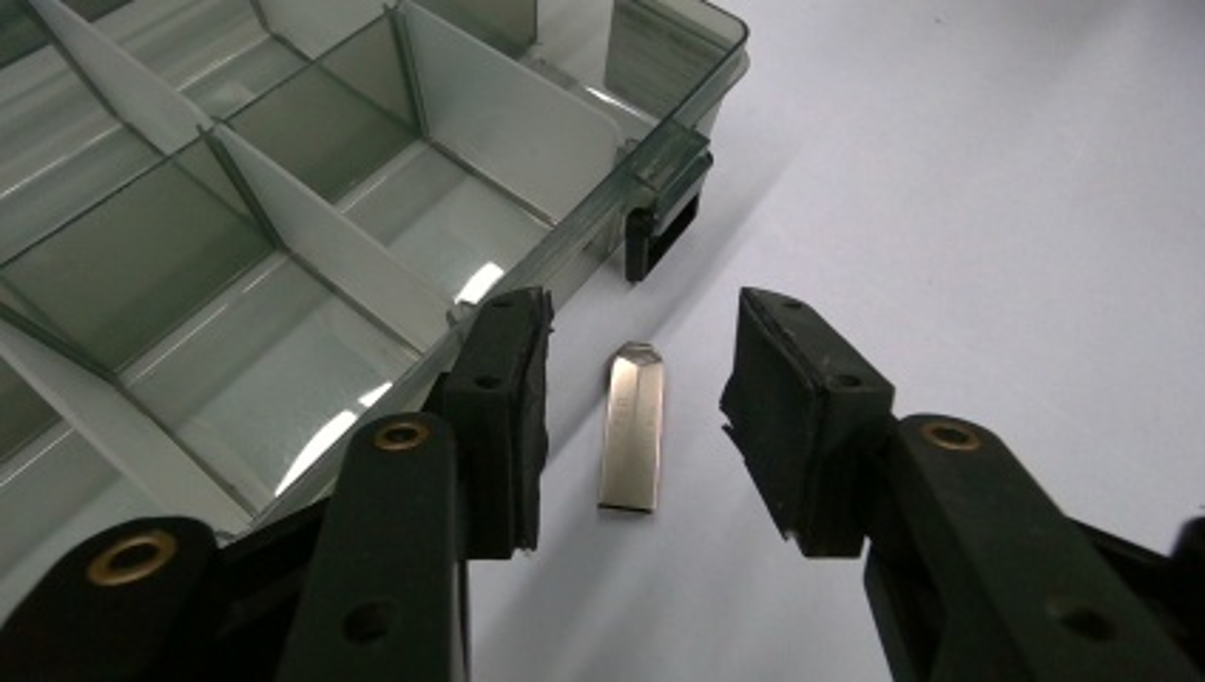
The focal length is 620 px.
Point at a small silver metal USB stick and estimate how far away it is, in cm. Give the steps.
Position in the image: (635, 427)
Endpoints: (626, 508), (639, 341)
Apparent size = sqrt((639 - 626)^2 + (508 - 341)^2) = 168 px
True size: about 3.9 cm
Distance = focal length * true size / apparent size = 620 * 3.9 / 168 = 14.4 cm
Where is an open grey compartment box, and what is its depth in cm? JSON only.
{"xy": [285, 214], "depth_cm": 12.7}
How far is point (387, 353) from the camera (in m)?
0.142
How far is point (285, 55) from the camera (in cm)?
17.9
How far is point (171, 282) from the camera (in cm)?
13.0
